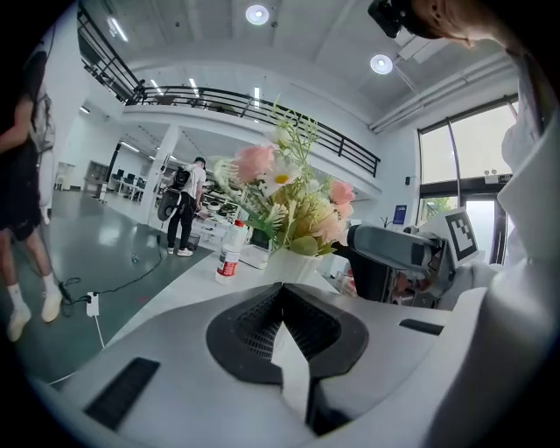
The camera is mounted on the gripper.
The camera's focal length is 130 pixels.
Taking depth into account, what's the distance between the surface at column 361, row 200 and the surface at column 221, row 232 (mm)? about 4310 mm
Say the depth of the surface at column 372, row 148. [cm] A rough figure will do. about 344 cm
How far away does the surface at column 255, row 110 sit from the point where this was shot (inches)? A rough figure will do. about 107 in
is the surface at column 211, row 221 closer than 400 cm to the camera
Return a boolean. true
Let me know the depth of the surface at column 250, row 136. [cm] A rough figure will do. about 252 cm
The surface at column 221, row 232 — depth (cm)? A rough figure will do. about 326 cm
